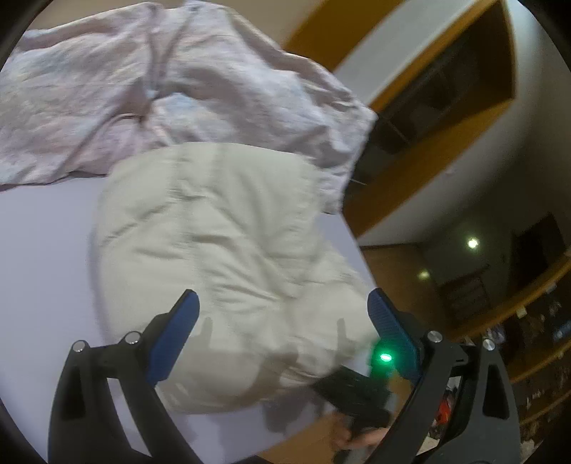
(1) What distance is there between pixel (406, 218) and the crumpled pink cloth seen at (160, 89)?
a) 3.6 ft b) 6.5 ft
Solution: b)
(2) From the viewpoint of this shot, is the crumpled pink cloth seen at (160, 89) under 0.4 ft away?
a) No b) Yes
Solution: a)
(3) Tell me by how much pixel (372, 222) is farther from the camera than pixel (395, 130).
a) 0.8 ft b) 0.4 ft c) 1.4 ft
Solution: c)
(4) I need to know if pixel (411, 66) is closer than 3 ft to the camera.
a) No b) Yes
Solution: b)
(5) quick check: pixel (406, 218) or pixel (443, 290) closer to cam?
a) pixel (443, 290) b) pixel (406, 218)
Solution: b)
